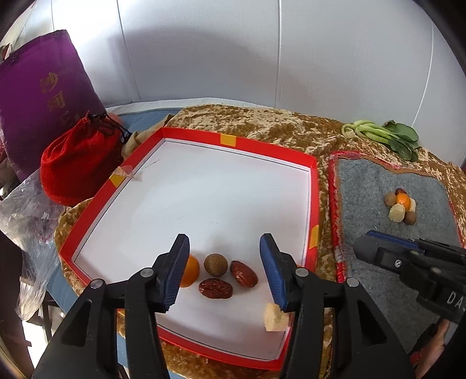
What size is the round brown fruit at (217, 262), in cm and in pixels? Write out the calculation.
True span ≈ 2.1 cm
Opposite edges: (207, 273), (224, 256)
Span in the image = √((224 − 207)² + (273 − 256)²) = 24 px
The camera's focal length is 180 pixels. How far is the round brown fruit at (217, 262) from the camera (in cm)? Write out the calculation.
Distance from the camera = focal length × true span / span in the image = 180 × 2.1 / 24 = 15.8 cm
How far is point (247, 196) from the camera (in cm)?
22.5
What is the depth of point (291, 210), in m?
0.209
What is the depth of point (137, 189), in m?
0.234
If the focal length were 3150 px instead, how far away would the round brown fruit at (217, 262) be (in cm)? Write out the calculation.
Distance from the camera = focal length × true span / span in the image = 3150 × 2.1 / 24 = 275.6 cm
